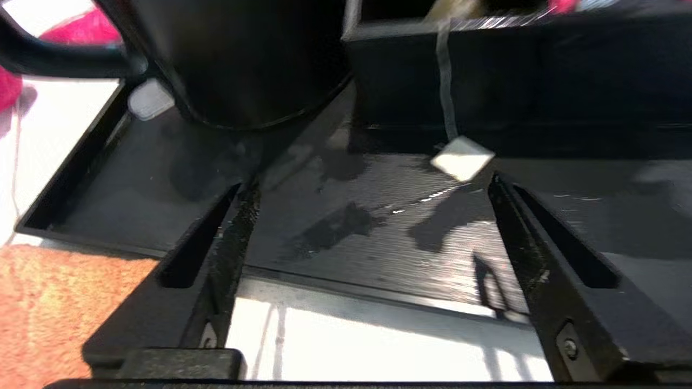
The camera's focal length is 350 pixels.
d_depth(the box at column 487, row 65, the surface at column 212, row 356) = 9.3 cm
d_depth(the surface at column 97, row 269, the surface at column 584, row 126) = 3.3 cm
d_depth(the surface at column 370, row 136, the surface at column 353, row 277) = 3.5 cm
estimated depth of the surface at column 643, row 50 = 13.4 cm
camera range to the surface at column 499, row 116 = 17.8 cm
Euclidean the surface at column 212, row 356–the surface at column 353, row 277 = 10.7 cm
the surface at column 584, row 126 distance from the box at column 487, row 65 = 6.2 cm
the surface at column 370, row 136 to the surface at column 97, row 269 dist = 17.6 cm
